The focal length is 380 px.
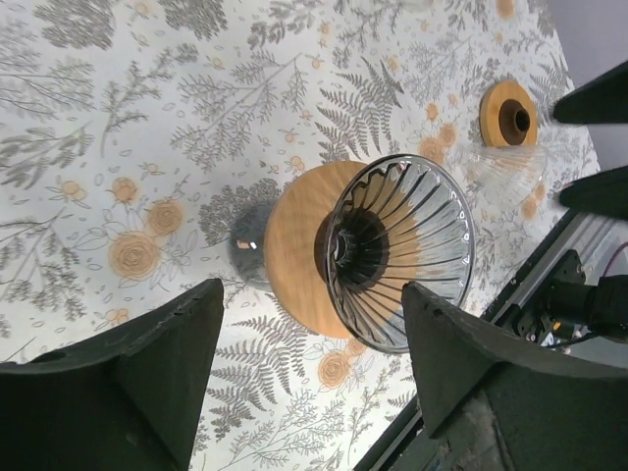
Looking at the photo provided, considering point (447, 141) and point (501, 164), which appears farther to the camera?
point (501, 164)

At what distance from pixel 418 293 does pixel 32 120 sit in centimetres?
31.4

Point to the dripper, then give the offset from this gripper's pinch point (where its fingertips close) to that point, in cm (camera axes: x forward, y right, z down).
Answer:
[312, 295], offset (9.4, 0.0, 1.7)

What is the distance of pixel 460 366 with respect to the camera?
0.090 m

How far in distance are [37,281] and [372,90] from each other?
14.90 inches

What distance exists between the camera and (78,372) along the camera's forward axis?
6.0cm

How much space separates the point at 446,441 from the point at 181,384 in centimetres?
7.3

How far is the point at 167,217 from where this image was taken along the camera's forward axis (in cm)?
33.5

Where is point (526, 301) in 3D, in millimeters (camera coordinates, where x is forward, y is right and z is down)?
(582, 323, 96)

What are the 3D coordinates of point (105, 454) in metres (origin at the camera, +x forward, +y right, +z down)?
(0.070, -0.039, 0.040)

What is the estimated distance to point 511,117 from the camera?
541mm

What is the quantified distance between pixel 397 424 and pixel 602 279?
367mm

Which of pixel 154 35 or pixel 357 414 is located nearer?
pixel 154 35

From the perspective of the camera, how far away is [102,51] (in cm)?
30.9

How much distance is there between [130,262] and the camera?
0.321 m

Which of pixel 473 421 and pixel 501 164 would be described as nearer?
pixel 473 421

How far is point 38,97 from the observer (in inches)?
11.36

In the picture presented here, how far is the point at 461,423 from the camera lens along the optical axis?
8.9 cm
